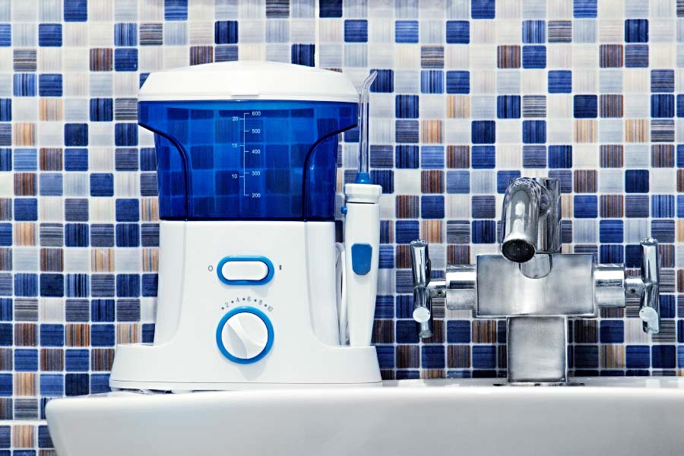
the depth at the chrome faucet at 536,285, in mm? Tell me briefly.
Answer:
Relative to the camera, the chrome faucet at 536,285 sits at a depth of 918 millimetres.
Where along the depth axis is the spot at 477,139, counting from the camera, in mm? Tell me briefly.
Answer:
The camera sees the spot at 477,139 at a depth of 1005 millimetres.
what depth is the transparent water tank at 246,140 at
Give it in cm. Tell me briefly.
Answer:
The transparent water tank at 246,140 sits 92 centimetres from the camera.
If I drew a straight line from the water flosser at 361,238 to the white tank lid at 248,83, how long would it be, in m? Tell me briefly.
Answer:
The water flosser at 361,238 and the white tank lid at 248,83 are 0.13 metres apart.
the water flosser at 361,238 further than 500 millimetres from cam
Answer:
yes
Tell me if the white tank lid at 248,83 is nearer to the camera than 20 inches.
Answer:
no
